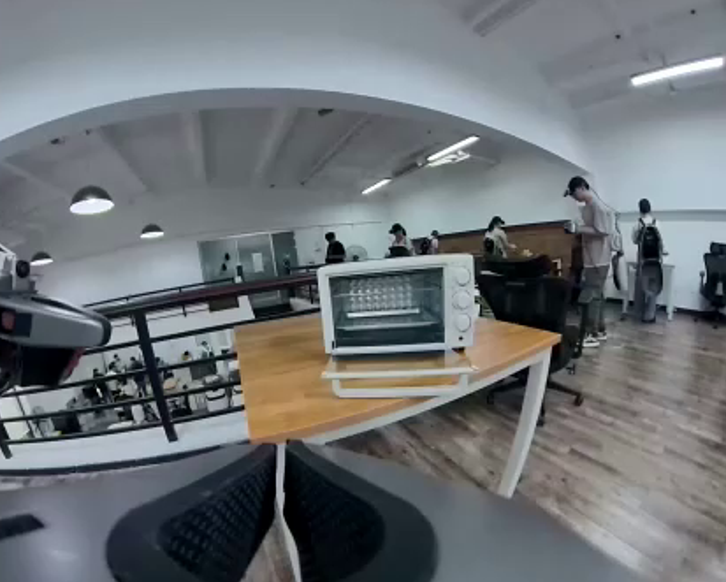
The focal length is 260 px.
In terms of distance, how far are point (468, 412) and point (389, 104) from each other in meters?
2.277

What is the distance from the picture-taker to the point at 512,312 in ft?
5.107

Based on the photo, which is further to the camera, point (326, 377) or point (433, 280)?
point (433, 280)

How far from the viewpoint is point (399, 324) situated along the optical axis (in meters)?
0.818

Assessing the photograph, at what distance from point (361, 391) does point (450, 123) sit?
2.628 meters

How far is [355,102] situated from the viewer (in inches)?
70.26

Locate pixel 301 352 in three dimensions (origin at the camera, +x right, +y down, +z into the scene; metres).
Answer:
(-0.200, 0.207, 0.859)

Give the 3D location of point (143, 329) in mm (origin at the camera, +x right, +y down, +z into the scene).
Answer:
(-1185, 200, 1113)

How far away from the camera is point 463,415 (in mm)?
1728

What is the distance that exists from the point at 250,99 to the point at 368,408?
1.881 metres

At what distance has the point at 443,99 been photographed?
2.098m

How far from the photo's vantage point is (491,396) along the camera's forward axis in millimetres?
1896

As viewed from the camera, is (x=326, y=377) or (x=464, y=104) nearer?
(x=326, y=377)

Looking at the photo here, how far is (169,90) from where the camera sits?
106.2cm

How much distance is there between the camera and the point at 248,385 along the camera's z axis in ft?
1.999

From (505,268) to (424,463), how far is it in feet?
3.589

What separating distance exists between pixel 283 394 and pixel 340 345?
26.4cm

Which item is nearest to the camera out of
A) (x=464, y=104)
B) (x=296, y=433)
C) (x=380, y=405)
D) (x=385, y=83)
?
(x=296, y=433)

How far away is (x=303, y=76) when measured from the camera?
147.4cm

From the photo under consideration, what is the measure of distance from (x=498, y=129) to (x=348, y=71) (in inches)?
64.59

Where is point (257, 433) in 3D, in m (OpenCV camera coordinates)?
(-0.181, 0.263, 0.417)

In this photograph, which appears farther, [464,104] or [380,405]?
[464,104]

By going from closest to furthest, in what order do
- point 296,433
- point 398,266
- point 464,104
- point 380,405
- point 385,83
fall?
1. point 296,433
2. point 380,405
3. point 398,266
4. point 385,83
5. point 464,104
